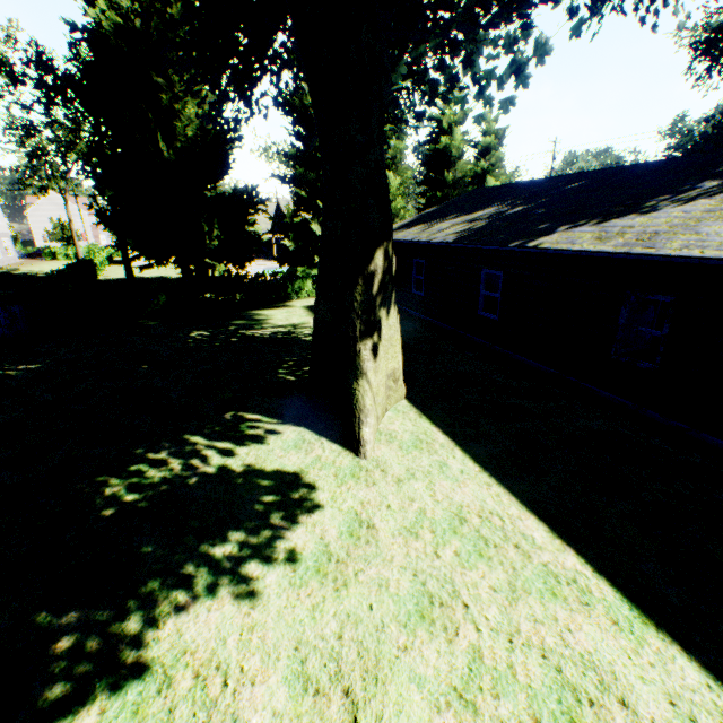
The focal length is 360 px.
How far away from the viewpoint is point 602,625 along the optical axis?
3.98m

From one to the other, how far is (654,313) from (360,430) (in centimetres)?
1086

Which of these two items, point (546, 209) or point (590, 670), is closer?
point (590, 670)

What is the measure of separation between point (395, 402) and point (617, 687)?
6104mm

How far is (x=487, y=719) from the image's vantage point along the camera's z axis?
3.26 metres

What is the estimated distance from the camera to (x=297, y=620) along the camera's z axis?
4.11 m

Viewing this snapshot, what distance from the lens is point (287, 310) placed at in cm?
1956

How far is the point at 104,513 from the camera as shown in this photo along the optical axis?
5766mm

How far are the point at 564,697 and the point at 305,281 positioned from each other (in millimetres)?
20687

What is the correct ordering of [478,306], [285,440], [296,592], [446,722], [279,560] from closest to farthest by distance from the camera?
[446,722] < [296,592] < [279,560] < [285,440] < [478,306]

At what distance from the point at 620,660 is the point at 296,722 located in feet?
10.6

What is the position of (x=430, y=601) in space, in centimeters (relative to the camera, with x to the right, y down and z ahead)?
(82, 284, 428)

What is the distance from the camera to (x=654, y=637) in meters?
3.85

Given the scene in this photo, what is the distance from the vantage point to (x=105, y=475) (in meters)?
6.68

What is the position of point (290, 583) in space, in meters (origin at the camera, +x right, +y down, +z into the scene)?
(-0.89, 2.79, 4.55)

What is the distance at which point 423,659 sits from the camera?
12.2ft

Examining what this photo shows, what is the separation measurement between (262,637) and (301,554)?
3.60ft

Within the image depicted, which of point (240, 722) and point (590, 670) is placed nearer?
point (240, 722)

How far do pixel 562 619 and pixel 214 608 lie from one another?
3.99 m

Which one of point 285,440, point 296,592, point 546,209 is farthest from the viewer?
point 546,209

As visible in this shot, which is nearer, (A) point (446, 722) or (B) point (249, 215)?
(A) point (446, 722)

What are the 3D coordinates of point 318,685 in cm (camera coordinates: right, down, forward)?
(-42, 316, 353)

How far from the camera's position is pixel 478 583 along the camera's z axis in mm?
4480
